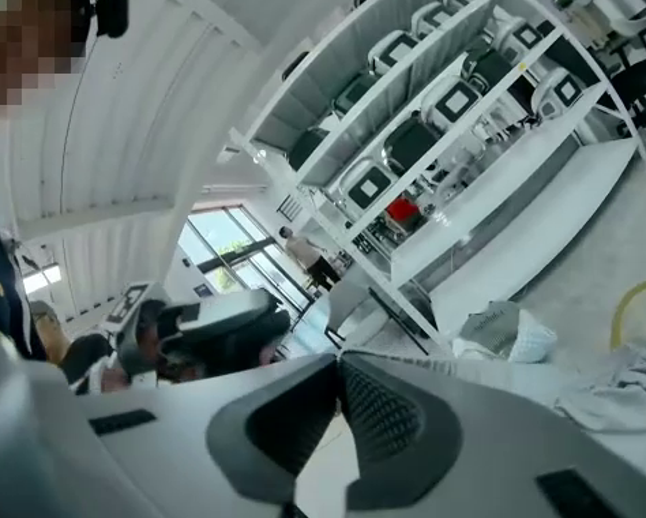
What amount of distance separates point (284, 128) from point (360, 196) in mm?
766

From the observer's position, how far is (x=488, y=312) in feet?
2.733

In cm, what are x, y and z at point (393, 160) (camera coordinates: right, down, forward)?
(40.4, -57.9, 108.8)

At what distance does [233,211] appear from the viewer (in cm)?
779.5

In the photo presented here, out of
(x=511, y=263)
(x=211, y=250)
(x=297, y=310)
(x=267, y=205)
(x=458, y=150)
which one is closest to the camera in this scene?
(x=511, y=263)

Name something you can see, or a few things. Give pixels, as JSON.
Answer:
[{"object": "clothing", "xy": [634, 405]}]

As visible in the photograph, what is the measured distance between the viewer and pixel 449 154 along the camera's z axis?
178.6 cm

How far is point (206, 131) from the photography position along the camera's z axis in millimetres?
1776

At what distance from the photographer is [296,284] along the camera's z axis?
7248 mm

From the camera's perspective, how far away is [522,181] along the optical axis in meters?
0.715

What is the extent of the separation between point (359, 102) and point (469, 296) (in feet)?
4.344

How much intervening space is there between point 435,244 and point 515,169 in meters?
0.650

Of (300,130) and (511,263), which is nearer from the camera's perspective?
(511,263)

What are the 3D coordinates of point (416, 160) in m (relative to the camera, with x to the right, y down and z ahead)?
(0.527, -0.567, 1.036)

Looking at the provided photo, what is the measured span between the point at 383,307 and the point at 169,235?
284.8cm

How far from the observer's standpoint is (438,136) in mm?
975

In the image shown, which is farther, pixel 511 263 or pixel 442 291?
pixel 442 291

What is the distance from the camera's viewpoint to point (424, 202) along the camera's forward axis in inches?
141.60
